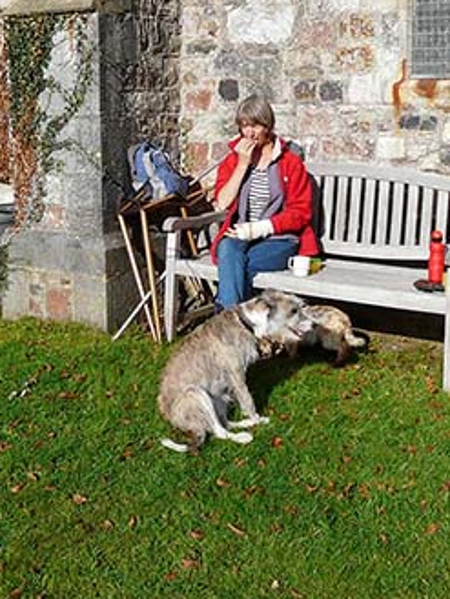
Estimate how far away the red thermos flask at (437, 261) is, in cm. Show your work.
Opposite edges: (438, 230), (435, 285)
Physical size ≈ 33.0 cm
Size in pixels = √((438 − 435)² + (285 − 230)²) = 55 px
Focal length ≈ 920 px
Distance = focal length × physical size ÷ size in pixels = 920 × 33.0 ÷ 55 = 552.0 cm
